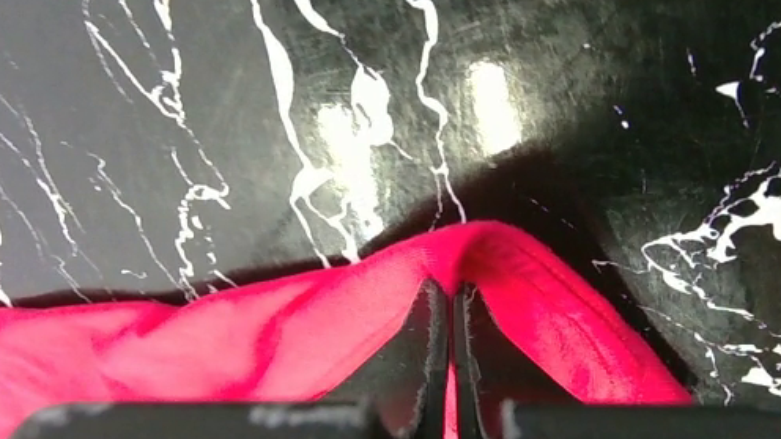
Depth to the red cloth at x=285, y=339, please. 20.6 cm
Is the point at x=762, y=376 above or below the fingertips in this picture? below
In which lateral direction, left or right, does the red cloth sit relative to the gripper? left
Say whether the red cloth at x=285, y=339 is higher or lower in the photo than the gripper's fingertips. lower
